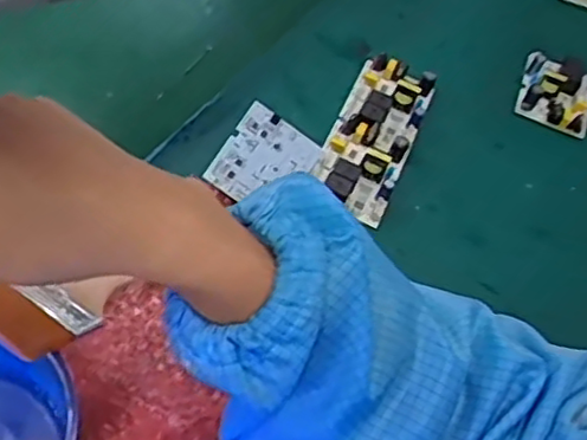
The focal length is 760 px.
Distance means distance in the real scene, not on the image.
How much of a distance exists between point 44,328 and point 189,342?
0.095m

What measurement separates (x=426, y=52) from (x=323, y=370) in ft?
1.665

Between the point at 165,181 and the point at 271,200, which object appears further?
the point at 271,200

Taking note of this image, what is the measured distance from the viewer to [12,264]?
291 mm

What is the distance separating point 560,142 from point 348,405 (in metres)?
0.406

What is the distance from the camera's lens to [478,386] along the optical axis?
38.0 centimetres

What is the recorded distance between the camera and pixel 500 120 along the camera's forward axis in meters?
0.651

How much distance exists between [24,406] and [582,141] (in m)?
0.492

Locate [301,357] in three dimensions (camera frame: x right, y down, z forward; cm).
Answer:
(0.3, 5.8, 31.9)

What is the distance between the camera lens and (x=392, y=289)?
0.367 metres

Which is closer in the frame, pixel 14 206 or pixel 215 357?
pixel 14 206

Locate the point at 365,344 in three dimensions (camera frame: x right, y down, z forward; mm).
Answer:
(31, 55, 335)

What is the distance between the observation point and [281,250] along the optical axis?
324mm

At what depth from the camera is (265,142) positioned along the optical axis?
1.816ft

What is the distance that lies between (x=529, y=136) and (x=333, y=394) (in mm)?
394

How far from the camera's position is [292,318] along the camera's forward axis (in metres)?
0.314

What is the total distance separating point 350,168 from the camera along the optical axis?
562 mm

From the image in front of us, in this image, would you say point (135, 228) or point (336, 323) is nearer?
point (135, 228)

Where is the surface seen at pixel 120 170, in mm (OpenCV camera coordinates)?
(-66, -19, 292)

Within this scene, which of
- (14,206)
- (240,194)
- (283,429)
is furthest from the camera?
(240,194)

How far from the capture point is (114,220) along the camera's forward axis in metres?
0.282

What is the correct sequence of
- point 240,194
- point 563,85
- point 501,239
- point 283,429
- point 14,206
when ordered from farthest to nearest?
point 563,85
point 501,239
point 240,194
point 283,429
point 14,206

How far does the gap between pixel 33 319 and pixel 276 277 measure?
141mm
